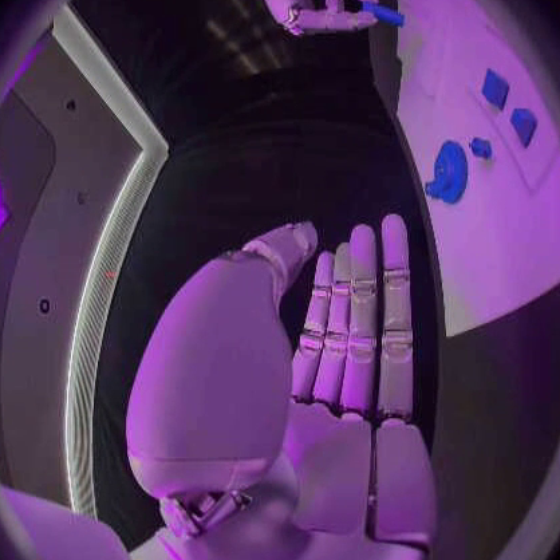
Input: Who's farther from the camera here, pixel (290, 189) or pixel (204, 110)?
Output: Pixel (204, 110)
Input: Okay, how far behind pixel (338, 168) does pixel (311, 102) sit?
Output: 15.4 cm
Input: Looking at this photo, what's the depth of pixel (294, 156)?
Output: 80.0 cm
Input: What distance separates pixel (316, 168) from the camera?
Output: 74.5 cm
Input: what is distance of pixel (166, 178) to the camera
Output: 112.0 cm
Input: Measure how far pixel (204, 110) and pixel (290, 189) are from each other.
Output: 95.2 cm
Input: In the actual world, pixel (316, 168) is how far from pixel (166, 178)?
Output: 108.7 cm
